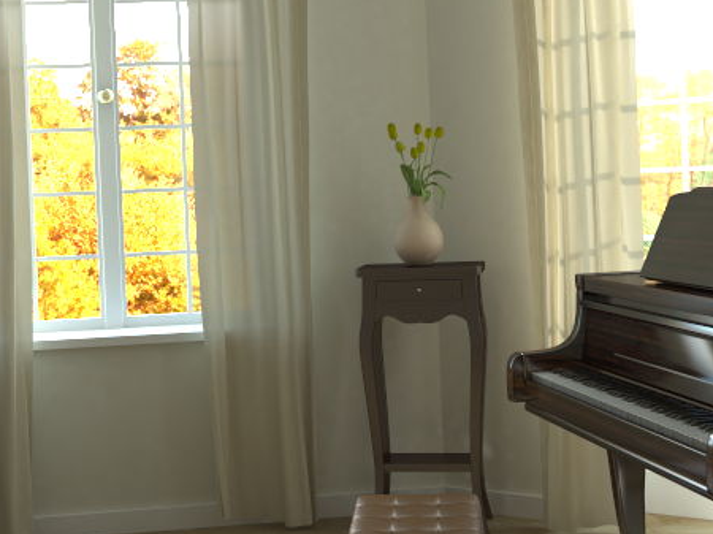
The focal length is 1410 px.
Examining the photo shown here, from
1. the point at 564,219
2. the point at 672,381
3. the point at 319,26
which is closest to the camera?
the point at 672,381

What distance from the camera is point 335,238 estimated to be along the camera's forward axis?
6.26 metres

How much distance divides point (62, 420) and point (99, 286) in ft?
2.17

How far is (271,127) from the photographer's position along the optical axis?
19.6ft

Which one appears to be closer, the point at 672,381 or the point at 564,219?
the point at 672,381

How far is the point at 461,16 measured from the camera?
619 cm

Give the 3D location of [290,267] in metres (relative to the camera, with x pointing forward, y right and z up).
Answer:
(6.01, -0.28, 0.00)

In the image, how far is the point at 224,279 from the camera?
609 cm

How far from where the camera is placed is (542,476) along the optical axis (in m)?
5.93

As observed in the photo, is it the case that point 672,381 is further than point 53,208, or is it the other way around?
point 53,208

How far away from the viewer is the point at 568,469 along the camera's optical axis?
5.83m

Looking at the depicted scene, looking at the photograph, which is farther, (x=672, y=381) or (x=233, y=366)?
(x=233, y=366)

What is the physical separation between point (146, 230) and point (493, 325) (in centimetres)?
163

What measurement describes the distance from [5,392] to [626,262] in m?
2.57

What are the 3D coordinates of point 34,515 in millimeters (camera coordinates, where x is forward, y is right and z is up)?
(6057, -1389, -1069)

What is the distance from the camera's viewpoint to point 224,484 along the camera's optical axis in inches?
236

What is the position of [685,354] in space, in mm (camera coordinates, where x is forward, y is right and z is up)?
(3926, 899, -236)

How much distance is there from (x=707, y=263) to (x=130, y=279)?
317 cm

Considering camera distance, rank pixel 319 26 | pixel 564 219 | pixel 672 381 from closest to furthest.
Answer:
pixel 672 381, pixel 564 219, pixel 319 26

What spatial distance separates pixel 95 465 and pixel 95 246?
985 mm

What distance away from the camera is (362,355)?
19.4 feet

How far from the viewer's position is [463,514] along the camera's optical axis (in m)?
3.96

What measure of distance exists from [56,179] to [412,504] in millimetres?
2895
